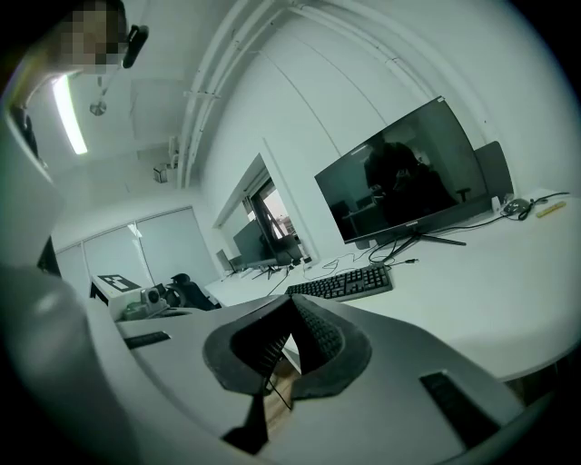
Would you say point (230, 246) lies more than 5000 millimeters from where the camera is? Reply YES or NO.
NO
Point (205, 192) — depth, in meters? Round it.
2.48 meters
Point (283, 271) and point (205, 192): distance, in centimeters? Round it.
242 centimeters
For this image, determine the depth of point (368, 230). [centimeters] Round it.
55 centimeters
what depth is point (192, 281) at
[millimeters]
2275 millimeters
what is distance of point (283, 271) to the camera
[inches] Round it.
43 inches
